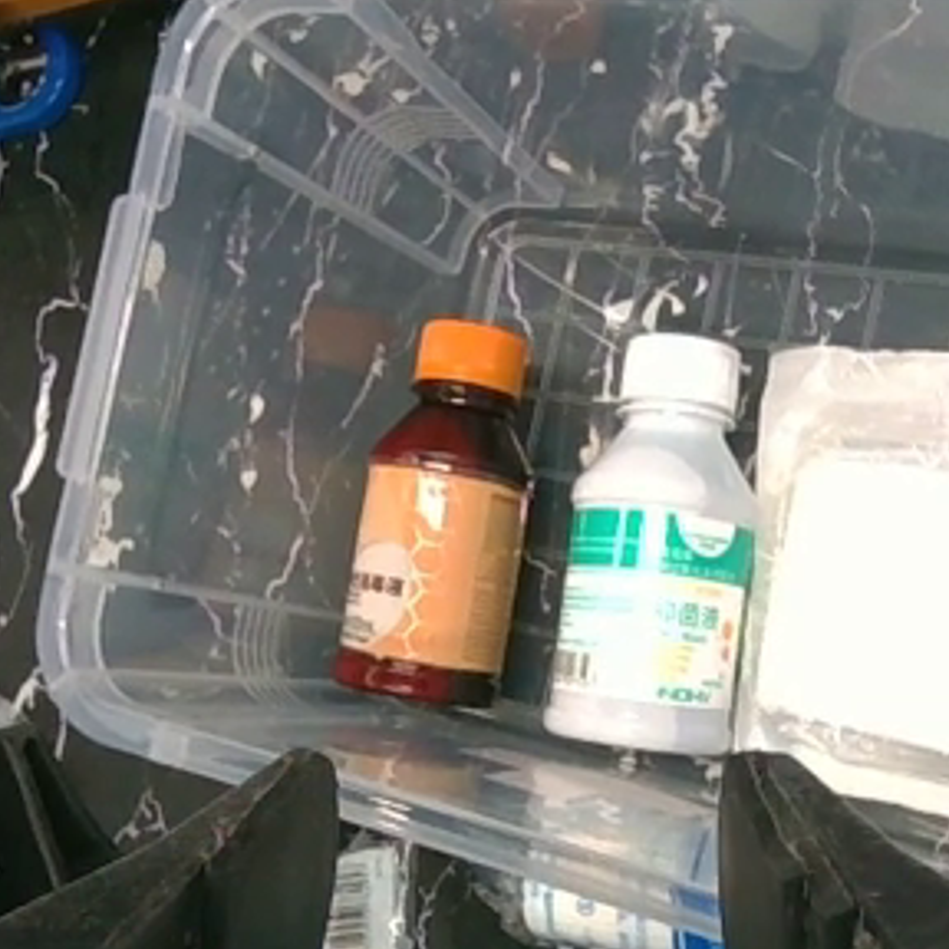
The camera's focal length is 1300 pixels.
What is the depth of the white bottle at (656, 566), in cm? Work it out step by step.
Physical span ≈ 9.8 cm
Edges: (635, 745), (685, 336)
Span in pixels = √((685 − 635)² + (745 − 336)²) = 412 px
Depth = focal length × physical span / span in pixels = 1300 × 9.8 / 412 = 30.9 cm
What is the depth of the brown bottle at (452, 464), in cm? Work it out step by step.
Physical span ≈ 9.8 cm
Edges: (412, 700), (477, 323)
Span in pixels = √((477 − 412)² + (700 − 323)²) = 383 px
Depth = focal length × physical span / span in pixels = 1300 × 9.8 / 383 = 33.3 cm
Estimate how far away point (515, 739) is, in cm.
33.7
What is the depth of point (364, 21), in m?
0.264
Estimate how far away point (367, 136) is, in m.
0.315
